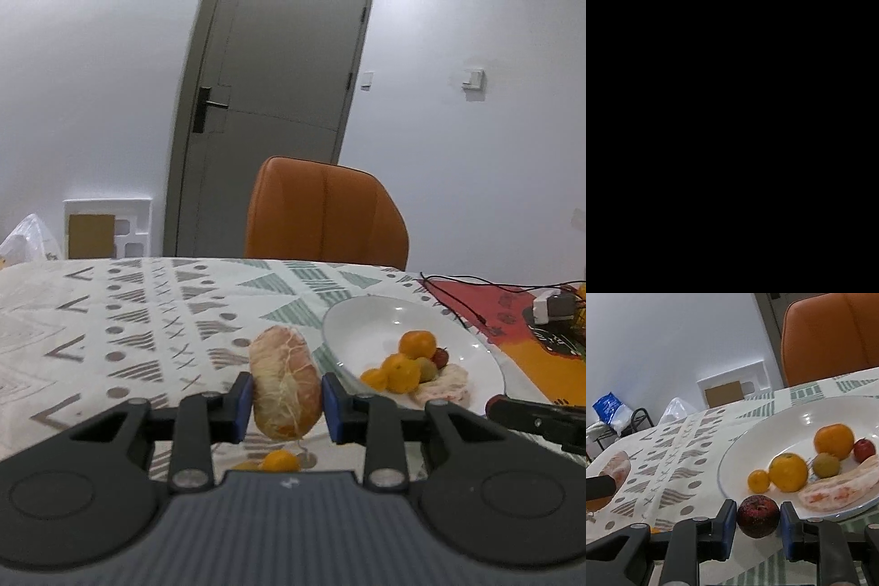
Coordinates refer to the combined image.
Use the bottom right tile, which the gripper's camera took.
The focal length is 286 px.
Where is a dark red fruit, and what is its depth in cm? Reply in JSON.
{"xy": [757, 516], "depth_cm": 12.3}
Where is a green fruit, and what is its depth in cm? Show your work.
Position in the image: (826, 465)
Edge pixels: (812, 465), (840, 465)
Apparent size = 840 - 812 = 28 px
Real size ≈ 2.8 cm
Distance = focal length * real size / apparent size = 286 * 2.8 / 28 = 28.6 cm
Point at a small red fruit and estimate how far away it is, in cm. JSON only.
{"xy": [863, 450], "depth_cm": 27.2}
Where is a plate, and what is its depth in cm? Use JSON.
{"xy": [740, 450], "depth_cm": 33.0}
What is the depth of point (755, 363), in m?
1.725
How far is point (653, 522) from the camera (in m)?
0.305
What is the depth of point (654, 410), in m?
1.978
